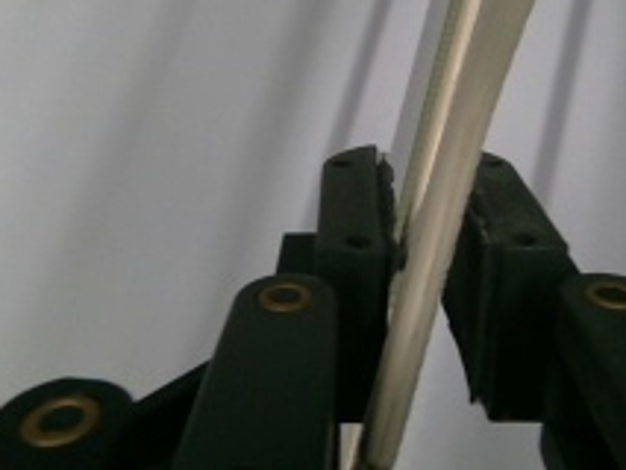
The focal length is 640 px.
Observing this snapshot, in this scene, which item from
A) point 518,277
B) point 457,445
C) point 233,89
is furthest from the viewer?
point 233,89

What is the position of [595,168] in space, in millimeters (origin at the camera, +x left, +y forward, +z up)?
(-76, 166, 18)

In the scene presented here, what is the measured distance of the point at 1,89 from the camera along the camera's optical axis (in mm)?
177

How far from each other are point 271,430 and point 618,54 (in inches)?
6.36

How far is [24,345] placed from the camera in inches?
6.36

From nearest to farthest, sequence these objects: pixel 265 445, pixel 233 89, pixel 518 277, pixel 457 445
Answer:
pixel 265 445, pixel 518 277, pixel 457 445, pixel 233 89

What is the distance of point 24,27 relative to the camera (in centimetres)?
18.1

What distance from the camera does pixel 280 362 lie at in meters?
0.067

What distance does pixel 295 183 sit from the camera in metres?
0.168

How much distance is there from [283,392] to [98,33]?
0.148m

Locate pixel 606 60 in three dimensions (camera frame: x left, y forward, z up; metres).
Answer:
(-0.084, 0.173, 0.050)

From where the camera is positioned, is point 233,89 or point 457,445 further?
point 233,89

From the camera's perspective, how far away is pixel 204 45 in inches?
7.00

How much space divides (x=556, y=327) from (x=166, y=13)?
147 millimetres

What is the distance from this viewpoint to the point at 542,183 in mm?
165

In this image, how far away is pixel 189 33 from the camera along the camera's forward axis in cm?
17.9

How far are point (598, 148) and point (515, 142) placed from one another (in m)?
0.023

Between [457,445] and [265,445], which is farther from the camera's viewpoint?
[457,445]

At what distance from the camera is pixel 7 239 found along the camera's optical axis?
0.550ft

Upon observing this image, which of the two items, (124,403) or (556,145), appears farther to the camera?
(556,145)

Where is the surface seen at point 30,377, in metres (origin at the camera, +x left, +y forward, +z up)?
(0.066, 0.160, -0.034)

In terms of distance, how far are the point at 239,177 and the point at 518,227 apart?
0.317 ft

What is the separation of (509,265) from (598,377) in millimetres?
20
